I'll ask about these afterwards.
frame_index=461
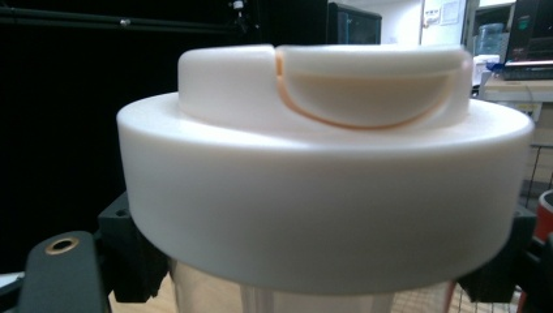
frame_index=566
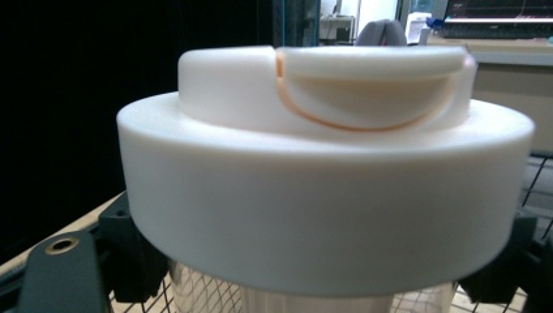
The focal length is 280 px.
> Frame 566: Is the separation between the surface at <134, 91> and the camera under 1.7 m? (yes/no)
yes
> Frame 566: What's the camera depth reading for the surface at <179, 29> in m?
~1.14 m
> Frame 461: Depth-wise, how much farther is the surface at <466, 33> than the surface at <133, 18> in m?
~2.99 m
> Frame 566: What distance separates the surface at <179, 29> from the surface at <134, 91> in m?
~0.31 m
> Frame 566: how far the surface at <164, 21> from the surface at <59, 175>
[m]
~0.71 m
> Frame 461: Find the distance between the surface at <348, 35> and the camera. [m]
~1.46 m
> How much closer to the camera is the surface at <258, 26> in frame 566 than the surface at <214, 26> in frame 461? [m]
0.16 m
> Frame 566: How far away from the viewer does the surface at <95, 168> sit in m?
~1.03 m
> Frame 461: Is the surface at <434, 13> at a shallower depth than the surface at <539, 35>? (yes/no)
no
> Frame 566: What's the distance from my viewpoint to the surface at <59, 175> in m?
~0.93 m
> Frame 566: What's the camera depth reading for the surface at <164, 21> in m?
~1.16 m
